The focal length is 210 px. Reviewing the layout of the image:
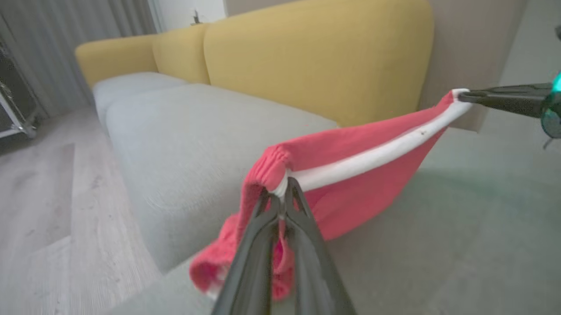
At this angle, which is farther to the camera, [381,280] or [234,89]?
[234,89]

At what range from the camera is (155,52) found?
76.54 inches

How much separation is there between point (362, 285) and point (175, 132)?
584 mm

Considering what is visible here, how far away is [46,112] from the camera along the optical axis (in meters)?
2.253

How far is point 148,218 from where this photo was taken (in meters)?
0.397

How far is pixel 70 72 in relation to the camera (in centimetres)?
229.4

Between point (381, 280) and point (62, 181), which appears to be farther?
point (62, 181)

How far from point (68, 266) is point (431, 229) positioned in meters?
1.002

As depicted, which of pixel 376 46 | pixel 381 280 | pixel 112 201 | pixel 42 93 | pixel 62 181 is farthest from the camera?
pixel 42 93

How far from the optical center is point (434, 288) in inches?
7.12

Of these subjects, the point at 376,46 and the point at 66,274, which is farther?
the point at 66,274

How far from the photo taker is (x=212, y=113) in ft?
2.347

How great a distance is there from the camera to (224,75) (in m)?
1.171

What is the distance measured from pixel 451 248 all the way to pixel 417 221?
0.141 feet

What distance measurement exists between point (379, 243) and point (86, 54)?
258.2 centimetres

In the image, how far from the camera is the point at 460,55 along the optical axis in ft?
2.102

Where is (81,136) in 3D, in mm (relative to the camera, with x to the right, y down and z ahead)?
(-1575, -247, 1642)

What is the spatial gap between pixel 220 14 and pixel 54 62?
83.72 inches

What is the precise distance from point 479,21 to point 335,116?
479 millimetres

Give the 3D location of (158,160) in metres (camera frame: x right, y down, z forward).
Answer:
(-0.282, -0.016, 0.489)

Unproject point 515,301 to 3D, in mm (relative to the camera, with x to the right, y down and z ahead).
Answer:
(194, 112, 164)

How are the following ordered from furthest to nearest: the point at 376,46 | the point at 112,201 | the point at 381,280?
1. the point at 112,201
2. the point at 376,46
3. the point at 381,280

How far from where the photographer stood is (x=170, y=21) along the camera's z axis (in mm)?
2215
